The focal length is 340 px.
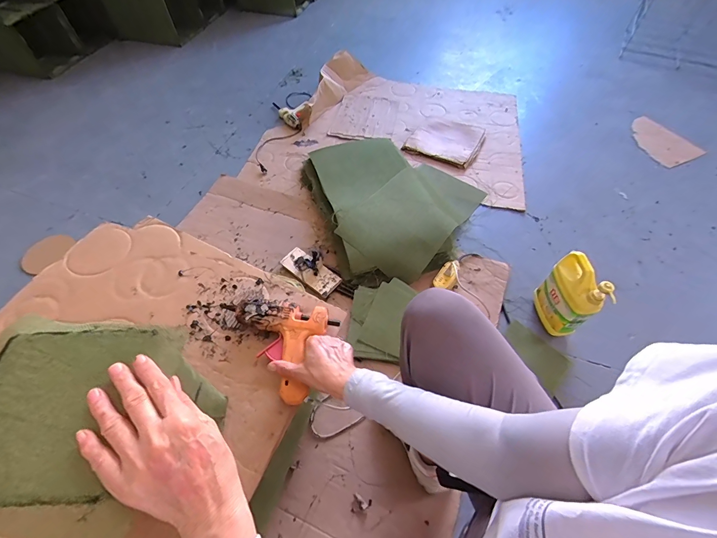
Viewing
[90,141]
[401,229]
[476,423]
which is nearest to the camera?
[476,423]

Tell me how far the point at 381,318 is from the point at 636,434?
2.375 ft

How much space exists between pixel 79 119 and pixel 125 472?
6.148 feet

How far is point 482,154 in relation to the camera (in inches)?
53.97

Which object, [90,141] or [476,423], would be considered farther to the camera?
[90,141]

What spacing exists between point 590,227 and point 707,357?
3.641 feet

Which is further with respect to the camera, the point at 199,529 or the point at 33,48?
the point at 33,48

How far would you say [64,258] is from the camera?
0.685 m

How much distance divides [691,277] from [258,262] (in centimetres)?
134.8

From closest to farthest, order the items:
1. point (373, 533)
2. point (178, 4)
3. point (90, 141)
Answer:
1. point (373, 533)
2. point (90, 141)
3. point (178, 4)

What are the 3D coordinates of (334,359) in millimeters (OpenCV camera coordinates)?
(-36, 132, 501)

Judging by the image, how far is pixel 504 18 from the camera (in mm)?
1997

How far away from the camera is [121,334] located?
1.107 ft

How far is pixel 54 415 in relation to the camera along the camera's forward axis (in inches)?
11.56

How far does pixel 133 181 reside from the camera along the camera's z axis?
131.7cm

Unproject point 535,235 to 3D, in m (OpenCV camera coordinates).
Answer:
(0.607, -0.117, 1.167)

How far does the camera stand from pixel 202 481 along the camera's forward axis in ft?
0.916

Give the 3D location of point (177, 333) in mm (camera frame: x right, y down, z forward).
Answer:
(-314, 111, 590)

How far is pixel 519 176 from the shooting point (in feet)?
4.302

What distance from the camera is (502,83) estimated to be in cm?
170.3

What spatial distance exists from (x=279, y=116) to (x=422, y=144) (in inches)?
25.93

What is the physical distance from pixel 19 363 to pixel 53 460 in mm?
105
